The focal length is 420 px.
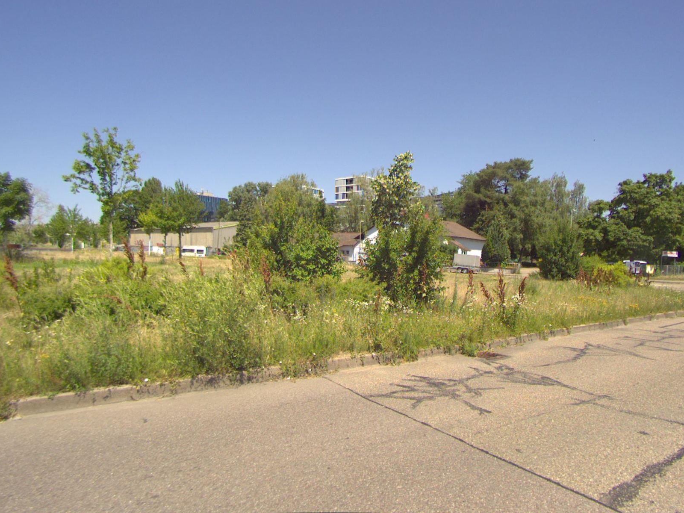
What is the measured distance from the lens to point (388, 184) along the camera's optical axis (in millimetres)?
17936

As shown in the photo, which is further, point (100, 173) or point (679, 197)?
point (679, 197)

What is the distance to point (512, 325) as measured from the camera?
8729 mm

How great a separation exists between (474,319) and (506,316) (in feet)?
2.71

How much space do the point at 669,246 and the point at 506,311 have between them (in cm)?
4814

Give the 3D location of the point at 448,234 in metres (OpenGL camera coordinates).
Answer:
(15.68, 3.03, -62.41)

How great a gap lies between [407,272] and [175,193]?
33.9 m

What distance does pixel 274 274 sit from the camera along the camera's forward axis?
9.33 meters

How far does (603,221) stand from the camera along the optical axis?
41.1 metres

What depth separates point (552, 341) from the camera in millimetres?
8595

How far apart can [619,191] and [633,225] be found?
3411 mm

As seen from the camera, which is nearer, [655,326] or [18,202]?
[655,326]

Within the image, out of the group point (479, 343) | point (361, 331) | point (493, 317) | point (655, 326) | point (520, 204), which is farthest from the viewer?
point (520, 204)

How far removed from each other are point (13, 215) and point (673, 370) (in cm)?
3283

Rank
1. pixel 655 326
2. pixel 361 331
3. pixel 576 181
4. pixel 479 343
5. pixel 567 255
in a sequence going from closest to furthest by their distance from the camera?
pixel 361 331
pixel 479 343
pixel 655 326
pixel 567 255
pixel 576 181

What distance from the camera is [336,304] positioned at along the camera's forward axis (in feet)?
26.9

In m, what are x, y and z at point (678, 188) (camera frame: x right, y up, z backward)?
(36.00, 6.97, -45.84)

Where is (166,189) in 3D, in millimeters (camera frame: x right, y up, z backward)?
(-15917, 5809, -37880)

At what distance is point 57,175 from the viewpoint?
15646 mm

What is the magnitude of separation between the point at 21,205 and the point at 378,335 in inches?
1156

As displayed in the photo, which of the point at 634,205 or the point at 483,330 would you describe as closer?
the point at 483,330

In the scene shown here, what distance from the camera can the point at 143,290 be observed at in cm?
720

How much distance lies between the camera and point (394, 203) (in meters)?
19.0
